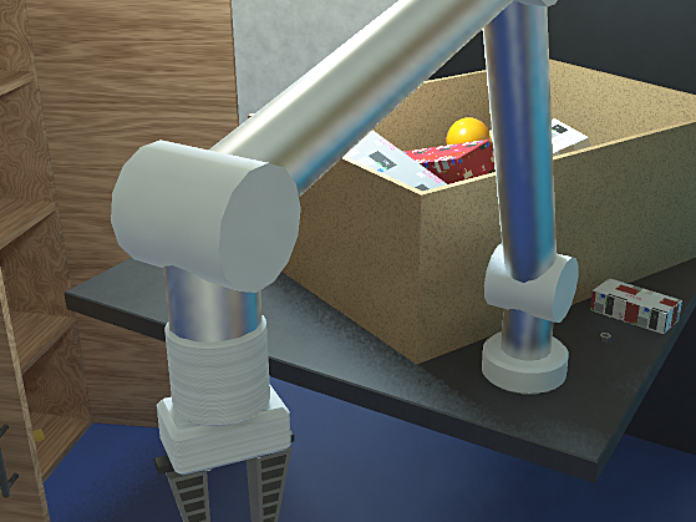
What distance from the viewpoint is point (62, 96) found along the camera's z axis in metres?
1.963

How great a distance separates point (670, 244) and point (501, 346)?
0.405 m

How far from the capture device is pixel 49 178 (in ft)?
6.697

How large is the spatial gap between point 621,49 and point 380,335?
106.9 cm

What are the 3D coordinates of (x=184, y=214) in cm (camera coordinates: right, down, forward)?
(-9.0, -2.5, 50.6)

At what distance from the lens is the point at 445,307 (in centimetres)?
110.9

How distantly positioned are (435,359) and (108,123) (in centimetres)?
113.0

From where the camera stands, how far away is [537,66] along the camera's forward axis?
0.842m

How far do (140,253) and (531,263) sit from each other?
21.61 inches

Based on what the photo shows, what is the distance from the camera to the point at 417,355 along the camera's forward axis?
3.646ft

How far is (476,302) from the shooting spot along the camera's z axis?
1.138 meters

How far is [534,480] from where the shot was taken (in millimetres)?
2102

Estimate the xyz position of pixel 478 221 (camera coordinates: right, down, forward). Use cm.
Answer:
(15.5, -4.7, 109.0)

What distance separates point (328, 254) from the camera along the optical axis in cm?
123.0

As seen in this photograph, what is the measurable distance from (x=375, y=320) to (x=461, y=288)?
4.93 inches

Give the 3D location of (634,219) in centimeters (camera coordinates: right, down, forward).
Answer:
(39.5, -5.7, 126.6)

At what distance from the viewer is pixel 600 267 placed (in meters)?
1.260
